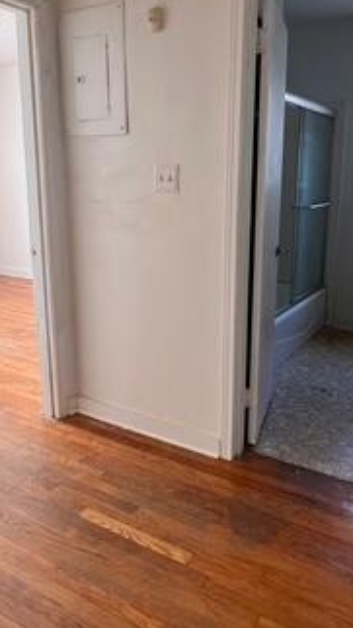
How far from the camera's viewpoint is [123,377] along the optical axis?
2630 mm

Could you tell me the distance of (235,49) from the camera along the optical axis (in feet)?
6.22

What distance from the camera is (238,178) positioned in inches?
79.6

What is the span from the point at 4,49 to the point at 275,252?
4.13m

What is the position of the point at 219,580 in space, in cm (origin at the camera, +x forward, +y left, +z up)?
(171, -14, -87)

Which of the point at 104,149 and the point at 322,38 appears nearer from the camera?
the point at 104,149

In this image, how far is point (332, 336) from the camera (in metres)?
4.12

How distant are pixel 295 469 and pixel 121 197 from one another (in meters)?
1.49

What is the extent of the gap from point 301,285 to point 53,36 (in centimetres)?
245

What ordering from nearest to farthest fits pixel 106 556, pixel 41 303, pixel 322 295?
pixel 106 556
pixel 41 303
pixel 322 295

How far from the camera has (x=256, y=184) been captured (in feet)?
6.96

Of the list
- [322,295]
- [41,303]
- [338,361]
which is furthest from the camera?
[322,295]

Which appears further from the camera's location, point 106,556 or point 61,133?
point 61,133

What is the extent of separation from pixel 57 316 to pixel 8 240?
401cm

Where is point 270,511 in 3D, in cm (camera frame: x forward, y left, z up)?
(204, -37, -78)

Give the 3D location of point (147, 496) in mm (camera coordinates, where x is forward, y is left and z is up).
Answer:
(2136, 119, -746)

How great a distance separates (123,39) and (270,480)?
6.67 ft

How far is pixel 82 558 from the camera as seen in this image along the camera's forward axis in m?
1.80

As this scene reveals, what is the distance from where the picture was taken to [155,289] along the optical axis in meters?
2.39

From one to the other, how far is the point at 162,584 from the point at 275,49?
82.1 inches

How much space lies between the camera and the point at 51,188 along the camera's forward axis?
2.45 m

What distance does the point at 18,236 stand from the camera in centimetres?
614
